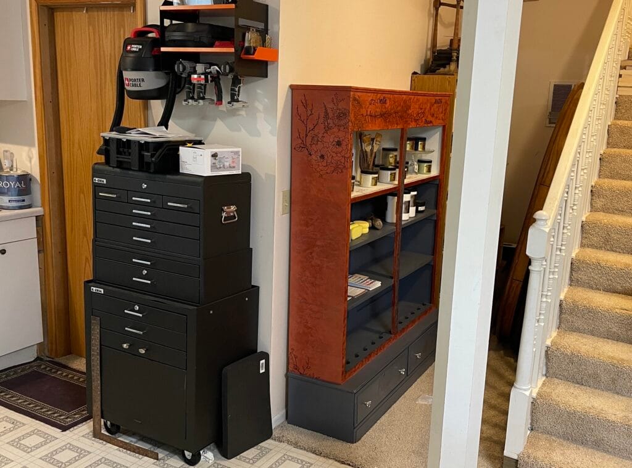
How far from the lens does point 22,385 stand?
3449 millimetres

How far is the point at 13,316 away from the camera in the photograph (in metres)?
3.52

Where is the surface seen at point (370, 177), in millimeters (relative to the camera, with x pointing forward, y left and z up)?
(3254, -285, 296)

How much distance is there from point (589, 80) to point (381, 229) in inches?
51.1

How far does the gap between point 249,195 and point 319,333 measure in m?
0.75

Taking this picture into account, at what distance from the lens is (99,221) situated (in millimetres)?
2830

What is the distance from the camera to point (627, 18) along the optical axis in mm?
4172

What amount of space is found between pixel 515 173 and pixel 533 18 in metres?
1.17

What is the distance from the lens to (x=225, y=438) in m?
2.77

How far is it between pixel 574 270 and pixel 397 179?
1052 millimetres

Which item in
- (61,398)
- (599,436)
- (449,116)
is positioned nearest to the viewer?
(599,436)

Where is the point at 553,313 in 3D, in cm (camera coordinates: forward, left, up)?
(297, -113, -38)

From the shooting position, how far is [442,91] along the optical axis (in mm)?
4035

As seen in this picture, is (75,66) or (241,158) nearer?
(241,158)

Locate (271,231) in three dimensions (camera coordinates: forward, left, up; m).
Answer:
(2.86, 0.20, 0.01)

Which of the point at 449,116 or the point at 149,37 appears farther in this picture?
the point at 449,116

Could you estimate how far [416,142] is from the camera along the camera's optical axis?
12.6 ft

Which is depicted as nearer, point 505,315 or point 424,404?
point 424,404

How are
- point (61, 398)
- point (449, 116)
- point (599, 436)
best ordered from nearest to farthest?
point (599, 436)
point (61, 398)
point (449, 116)

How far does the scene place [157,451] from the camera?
2848 mm

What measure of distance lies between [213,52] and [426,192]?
193 cm

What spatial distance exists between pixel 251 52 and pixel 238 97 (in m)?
0.27

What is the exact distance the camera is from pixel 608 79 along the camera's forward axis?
11.8 feet
